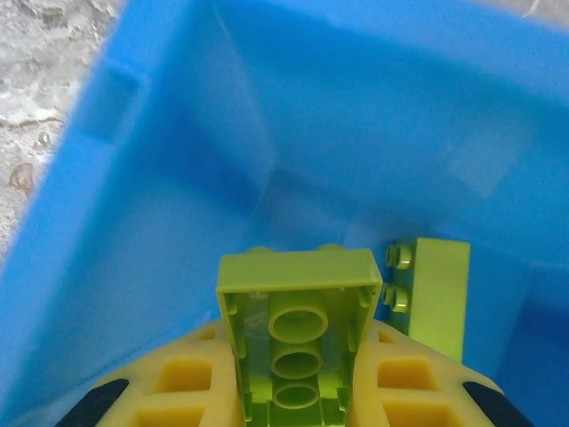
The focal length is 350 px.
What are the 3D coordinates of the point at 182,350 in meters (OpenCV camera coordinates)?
(-0.022, 0.029, 0.073)

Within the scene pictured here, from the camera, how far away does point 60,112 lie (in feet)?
0.573

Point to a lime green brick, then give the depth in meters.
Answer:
(298, 311), 0.072 meters

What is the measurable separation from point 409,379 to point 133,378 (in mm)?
51

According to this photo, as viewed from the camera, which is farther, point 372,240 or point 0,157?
point 0,157

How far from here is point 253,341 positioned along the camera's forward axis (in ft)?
0.256

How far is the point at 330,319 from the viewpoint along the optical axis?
7.4cm

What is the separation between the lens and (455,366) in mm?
67

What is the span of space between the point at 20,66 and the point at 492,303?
0.255 metres

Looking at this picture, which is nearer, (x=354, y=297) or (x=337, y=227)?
(x=354, y=297)

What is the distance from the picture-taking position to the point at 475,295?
0.149 meters

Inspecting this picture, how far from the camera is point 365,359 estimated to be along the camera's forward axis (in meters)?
0.070

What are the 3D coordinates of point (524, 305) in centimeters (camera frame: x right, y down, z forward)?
(10.0, 3.9, 14.6)

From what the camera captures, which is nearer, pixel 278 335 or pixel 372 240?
pixel 278 335

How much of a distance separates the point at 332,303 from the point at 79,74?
0.591ft

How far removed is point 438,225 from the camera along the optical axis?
0.489 ft

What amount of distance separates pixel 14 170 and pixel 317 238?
155 mm

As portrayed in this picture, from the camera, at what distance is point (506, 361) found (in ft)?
0.480

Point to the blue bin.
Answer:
(170, 187)
